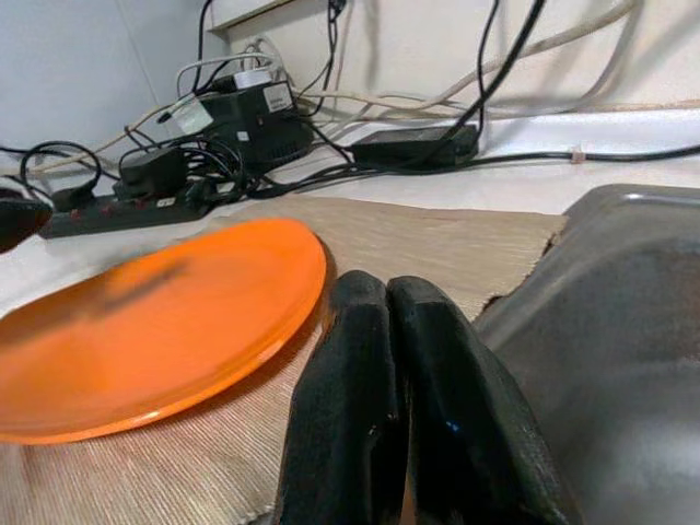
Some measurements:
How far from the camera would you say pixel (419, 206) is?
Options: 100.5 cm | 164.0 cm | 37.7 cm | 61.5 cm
37.7 cm
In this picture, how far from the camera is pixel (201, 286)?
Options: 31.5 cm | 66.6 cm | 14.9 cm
31.5 cm
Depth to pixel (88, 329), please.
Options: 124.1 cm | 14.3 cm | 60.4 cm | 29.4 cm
29.4 cm
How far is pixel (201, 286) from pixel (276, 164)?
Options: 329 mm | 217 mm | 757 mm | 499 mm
329 mm
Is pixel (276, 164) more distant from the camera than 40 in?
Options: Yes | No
No
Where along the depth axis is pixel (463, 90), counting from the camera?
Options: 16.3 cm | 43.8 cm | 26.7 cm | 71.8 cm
43.8 cm
